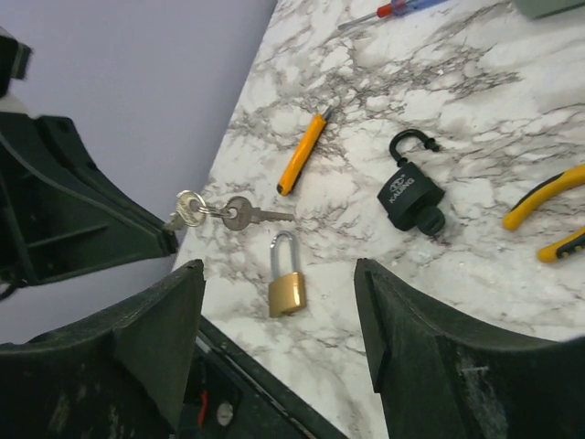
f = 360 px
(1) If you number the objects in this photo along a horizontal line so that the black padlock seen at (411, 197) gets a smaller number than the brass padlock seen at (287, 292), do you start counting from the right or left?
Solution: Right
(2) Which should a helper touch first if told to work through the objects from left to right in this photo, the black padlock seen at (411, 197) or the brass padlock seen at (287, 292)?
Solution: The brass padlock
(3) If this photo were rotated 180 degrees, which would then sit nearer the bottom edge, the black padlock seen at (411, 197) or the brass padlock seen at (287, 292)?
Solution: The black padlock
